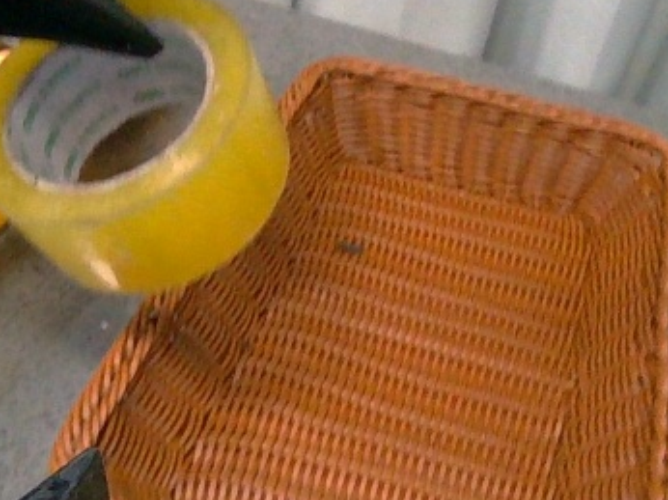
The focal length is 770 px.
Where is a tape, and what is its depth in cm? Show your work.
Position in the image: (165, 211)
Edges: (3, 215), (265, 82)
Span in pixels = √((265 - 3)² + (215 - 82)²) = 294 px
Real span ≈ 10.3 cm
Depth = focal length · real span / span in pixels = 770 · 10.3 / 294 = 27.0 cm
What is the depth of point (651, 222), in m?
0.441
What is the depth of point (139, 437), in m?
0.332
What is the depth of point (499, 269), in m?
0.466
